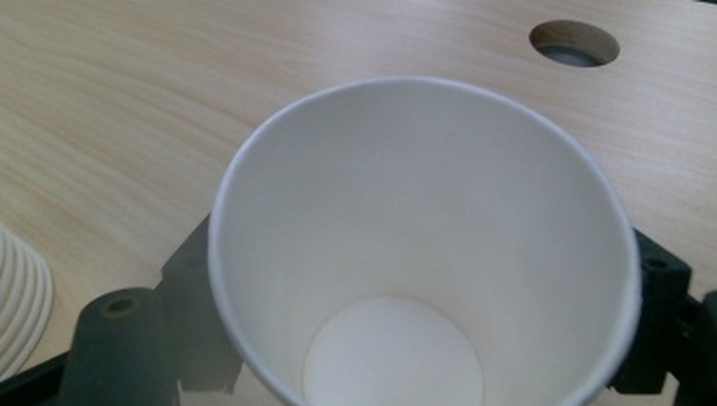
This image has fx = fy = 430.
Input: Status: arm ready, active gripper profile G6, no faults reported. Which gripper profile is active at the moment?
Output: The active gripper profile is G6.
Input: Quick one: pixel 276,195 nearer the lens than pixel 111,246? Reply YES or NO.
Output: YES
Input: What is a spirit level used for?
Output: It is used to check whether a surface is perfectly horizontal or vertical.
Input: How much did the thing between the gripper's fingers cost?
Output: The photo can't tell me that.
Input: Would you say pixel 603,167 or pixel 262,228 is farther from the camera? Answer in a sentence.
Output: Pixel 603,167 is farther.
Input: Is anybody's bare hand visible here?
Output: No, none is visible.
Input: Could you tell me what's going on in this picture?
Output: An empty white cup sits between dark gripper fingers above a light wood-grain surface with a round hole in it, and part of a ridged white object shows at the left edge.
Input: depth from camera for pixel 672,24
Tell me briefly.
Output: Around 25.3 centimeters.
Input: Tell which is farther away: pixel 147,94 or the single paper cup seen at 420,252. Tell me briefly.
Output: Looks like pixel 147,94.
